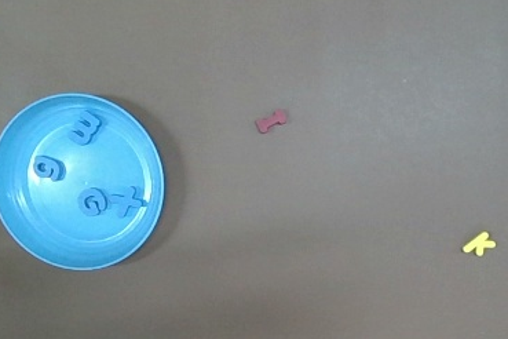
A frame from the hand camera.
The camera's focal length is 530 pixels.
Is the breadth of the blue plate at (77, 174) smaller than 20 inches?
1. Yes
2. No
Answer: 1.
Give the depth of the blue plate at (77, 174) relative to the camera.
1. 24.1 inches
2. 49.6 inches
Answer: 1.
